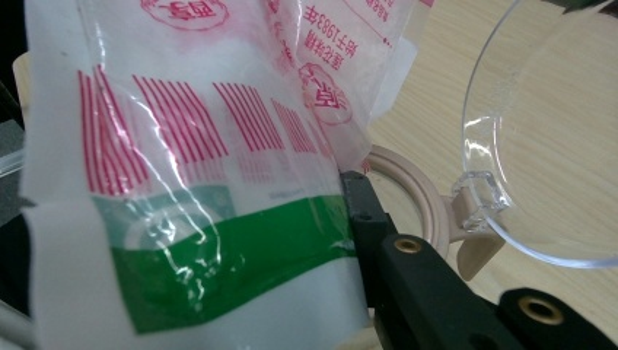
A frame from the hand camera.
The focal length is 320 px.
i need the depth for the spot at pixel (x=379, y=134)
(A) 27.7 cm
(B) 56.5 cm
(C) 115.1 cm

A

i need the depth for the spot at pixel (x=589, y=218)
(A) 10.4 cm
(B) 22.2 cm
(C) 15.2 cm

B

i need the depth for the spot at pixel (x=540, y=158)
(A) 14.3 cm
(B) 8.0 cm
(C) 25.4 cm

C

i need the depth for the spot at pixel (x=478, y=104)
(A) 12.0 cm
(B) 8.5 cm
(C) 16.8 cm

A

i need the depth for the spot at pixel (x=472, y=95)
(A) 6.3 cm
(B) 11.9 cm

B

